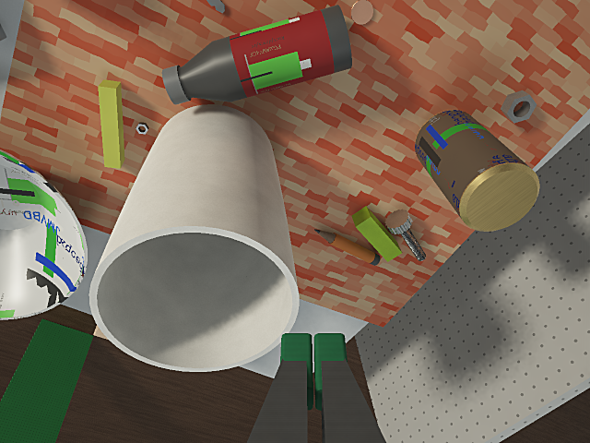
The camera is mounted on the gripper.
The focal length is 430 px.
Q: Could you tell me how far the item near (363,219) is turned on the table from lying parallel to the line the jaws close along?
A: Approximately 52 deg.
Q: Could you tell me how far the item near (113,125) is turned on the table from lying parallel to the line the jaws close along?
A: Approximately 79 deg.
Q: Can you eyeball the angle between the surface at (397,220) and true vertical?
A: Approximately 0 deg.
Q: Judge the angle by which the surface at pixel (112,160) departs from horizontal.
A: Approximately 0 deg.
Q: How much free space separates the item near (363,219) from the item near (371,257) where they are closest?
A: Approximately 0.006m.
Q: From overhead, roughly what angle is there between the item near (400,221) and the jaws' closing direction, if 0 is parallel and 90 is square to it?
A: Approximately 58 deg.
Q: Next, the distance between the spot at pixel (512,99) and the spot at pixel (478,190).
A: Approximately 0.140m.
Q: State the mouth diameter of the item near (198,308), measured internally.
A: Approximately 0.121m.
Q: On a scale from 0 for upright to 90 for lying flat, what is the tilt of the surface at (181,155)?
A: Approximately 1 deg.
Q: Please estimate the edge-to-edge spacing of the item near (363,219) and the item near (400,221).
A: Approximately 0.004m.
